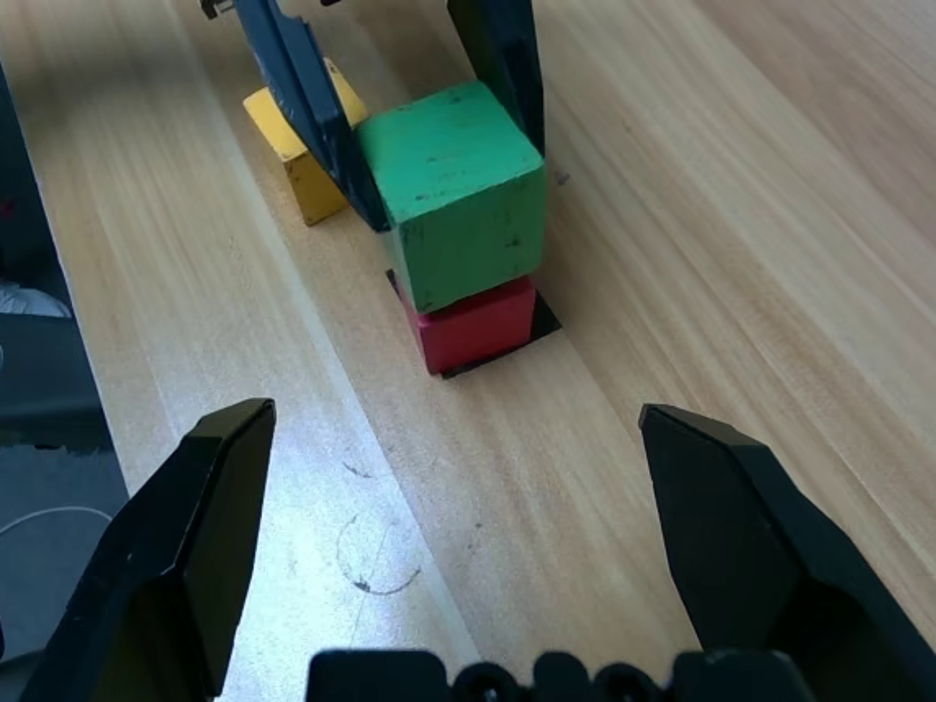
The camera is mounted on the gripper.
First claim: the green block at pixel (462, 179) is not nearer the camera than the yellow block at pixel (319, 197). Second claim: the yellow block at pixel (319, 197) is not nearer the camera than the green block at pixel (462, 179). Which is mistaken, the first claim or the second claim?
Answer:
the first claim
If the wrist rolled 180 degrees so the camera is upside down, would the yellow block at pixel (319, 197) show up to the left or right of the red block at pixel (486, 323)?
Answer:
right
Suppose the image is a map with north at the bottom. Is the green block at pixel (462, 179) north of the red block at pixel (486, 323)?
Answer:
no
